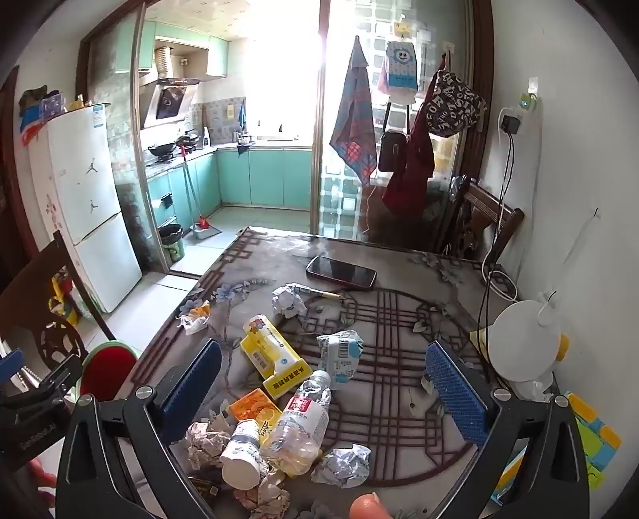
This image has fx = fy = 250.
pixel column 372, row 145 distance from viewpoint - 38 inches.
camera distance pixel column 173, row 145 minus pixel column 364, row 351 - 60 inches.
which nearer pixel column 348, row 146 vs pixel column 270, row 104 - Pixel column 348, row 146.
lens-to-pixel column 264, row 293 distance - 21 inches.
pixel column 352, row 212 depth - 50 inches.
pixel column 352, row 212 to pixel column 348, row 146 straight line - 14 inches.
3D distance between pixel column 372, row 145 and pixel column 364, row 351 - 35 inches.
